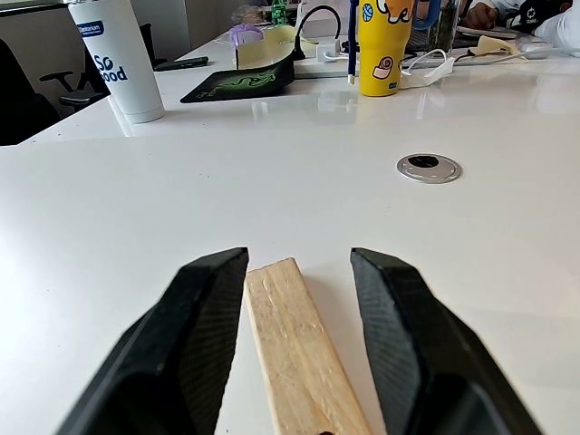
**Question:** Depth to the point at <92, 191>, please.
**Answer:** Around 30.6cm

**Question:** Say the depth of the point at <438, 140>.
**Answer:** Around 32.6cm

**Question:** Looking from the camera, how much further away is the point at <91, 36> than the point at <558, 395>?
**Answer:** Around 27.5cm

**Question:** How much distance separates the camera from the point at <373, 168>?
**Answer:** Around 29.1cm

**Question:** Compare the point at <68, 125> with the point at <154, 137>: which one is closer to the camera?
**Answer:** The point at <154, 137>

